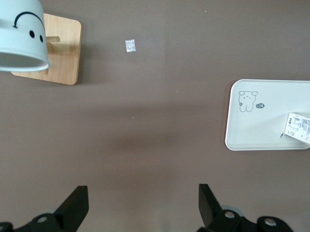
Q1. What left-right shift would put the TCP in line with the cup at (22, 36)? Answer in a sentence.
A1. Laterally, the cup at (22, 36) lies away from the gripper tips by 14.6 centimetres to the left.

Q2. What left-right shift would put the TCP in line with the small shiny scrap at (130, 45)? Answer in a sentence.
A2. Laterally, the small shiny scrap at (130, 45) lies away from the gripper tips by 5.8 centimetres to the left.

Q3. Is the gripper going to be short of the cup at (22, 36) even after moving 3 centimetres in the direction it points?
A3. yep

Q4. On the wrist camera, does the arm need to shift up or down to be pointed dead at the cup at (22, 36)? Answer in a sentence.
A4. For pointing at the cup at (22, 36), the required shift in the wrist image is up.

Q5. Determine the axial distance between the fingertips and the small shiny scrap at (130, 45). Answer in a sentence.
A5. The gripper's remaining advance to be level with the small shiny scrap at (130, 45) is 34.5 centimetres.

